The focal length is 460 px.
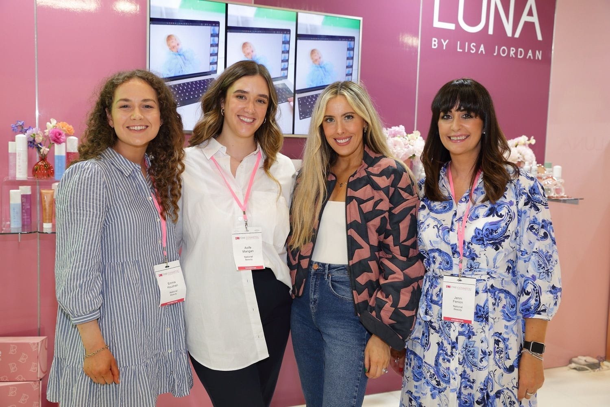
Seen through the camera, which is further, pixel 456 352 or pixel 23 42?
pixel 23 42

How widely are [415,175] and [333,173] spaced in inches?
60.5

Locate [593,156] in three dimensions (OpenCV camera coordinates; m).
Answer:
(2.79, -0.45, 4.48)

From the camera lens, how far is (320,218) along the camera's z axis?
6.97 ft

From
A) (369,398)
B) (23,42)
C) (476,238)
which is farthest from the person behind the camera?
(369,398)

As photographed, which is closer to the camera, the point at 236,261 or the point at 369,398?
the point at 236,261

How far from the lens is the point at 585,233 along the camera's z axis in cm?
447

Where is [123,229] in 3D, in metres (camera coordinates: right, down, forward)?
(-0.70, 0.10, 1.78)

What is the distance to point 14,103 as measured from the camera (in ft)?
9.73

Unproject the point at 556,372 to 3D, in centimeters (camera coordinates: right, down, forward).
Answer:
(238, 160, 440)

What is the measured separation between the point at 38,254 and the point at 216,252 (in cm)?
176

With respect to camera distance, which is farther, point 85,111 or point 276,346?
point 85,111

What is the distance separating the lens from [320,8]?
357cm

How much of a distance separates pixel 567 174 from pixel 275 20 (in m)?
3.09

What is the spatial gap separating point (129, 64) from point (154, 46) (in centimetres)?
22

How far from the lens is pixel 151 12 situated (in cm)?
308

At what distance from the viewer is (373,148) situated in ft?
7.28

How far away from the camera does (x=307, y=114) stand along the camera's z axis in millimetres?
3551

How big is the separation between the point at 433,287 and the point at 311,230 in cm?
59

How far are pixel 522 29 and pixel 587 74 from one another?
834mm

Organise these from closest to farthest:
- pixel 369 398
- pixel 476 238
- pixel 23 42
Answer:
1. pixel 476 238
2. pixel 23 42
3. pixel 369 398

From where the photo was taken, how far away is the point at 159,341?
1901mm

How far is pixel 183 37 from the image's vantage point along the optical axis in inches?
125
